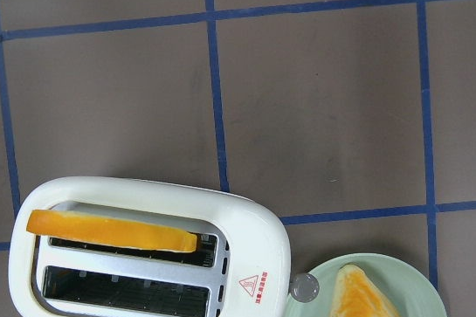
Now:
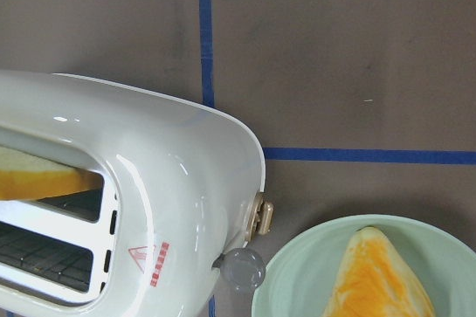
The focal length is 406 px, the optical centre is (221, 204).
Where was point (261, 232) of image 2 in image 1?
hidden
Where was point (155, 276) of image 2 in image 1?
[259, 296]
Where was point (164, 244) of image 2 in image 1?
[264, 273]
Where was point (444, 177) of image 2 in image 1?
[387, 225]
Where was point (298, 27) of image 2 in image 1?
[283, 138]
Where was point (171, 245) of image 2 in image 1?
[268, 273]
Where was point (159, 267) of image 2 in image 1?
[261, 289]
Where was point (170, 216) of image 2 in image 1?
[266, 254]
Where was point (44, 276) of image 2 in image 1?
[167, 314]
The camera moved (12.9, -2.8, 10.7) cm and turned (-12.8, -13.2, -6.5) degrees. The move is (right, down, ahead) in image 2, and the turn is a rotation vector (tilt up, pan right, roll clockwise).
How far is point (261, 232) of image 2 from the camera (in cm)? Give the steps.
Same point in image 1: hidden, so can't triangulate
Estimated depth: about 31.1 cm
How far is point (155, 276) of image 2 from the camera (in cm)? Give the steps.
Same point in image 1: (259, 296)
Lens distortion: small
Corrected for the turn = (259, 296) rotated by (12.8, 13.2, 6.5) degrees = (349, 215)
Disparity in x = 349 - 155 = 194 px
Pixels from centre = 349 - 221 = 128 px
Depth = (focal length * move right - pixels from centre * move ahead) / disparity = (406 * 12.9 - 128 * 10.7) / 194 = (5237.4 - 1369.6) / 194 = 3867.8 / 194 = 19.9 cm
